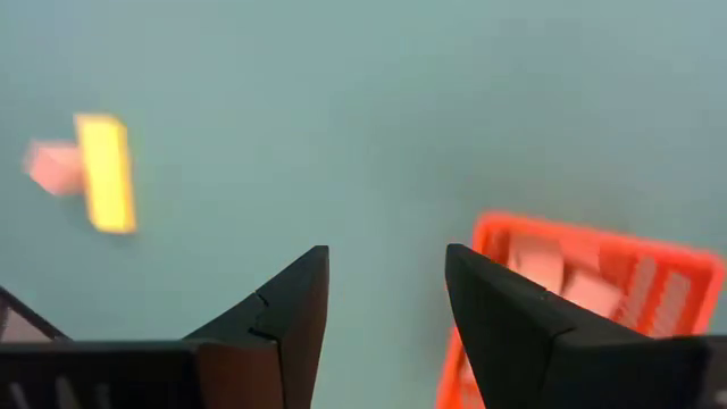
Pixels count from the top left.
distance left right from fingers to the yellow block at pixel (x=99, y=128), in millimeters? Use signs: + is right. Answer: -221
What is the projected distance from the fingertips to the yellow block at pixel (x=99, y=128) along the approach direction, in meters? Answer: 0.198
